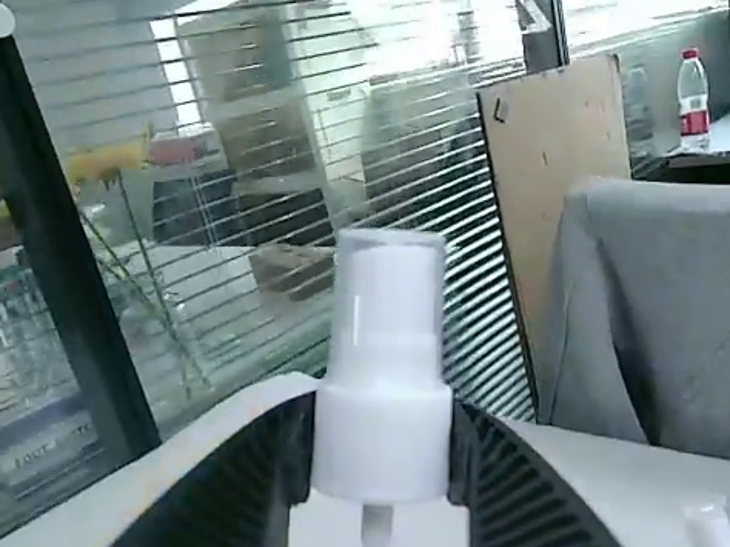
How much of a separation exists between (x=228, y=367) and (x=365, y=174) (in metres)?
0.328

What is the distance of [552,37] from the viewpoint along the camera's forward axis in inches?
48.47

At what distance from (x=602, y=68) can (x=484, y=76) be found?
18.6 centimetres

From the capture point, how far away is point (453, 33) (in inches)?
42.36

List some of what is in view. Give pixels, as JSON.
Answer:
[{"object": "black-framed glass partition", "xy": [51, 230]}]

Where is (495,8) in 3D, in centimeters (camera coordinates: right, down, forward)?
(21.1, -42.7, 113.5)

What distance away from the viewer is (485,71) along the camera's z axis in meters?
1.125

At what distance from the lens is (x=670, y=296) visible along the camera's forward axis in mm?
495

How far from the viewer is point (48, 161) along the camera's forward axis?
70.1 centimetres

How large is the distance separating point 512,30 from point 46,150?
2.537 feet

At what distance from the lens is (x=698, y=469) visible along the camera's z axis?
1.606 feet

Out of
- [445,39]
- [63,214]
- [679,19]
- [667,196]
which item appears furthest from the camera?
[679,19]

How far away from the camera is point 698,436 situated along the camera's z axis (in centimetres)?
51.9

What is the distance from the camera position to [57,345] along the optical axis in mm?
716

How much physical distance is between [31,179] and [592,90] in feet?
2.619

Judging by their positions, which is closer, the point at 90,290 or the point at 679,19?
the point at 90,290

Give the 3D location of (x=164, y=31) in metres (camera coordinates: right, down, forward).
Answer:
(-0.218, -0.263, 0.788)

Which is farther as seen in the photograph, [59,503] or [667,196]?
[59,503]
